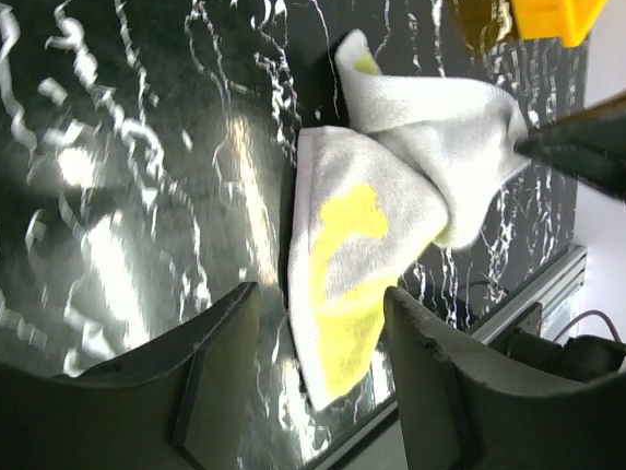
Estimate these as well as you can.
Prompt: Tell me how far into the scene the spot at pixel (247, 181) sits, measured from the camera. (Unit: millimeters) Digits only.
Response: 284

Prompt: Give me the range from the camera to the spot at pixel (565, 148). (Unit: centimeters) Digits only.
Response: 29.4

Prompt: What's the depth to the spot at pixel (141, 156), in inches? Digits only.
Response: 9.4

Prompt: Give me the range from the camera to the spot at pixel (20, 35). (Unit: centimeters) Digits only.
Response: 19.5

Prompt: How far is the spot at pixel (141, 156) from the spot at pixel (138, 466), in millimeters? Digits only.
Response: 204

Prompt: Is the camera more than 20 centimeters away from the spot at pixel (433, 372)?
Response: No.

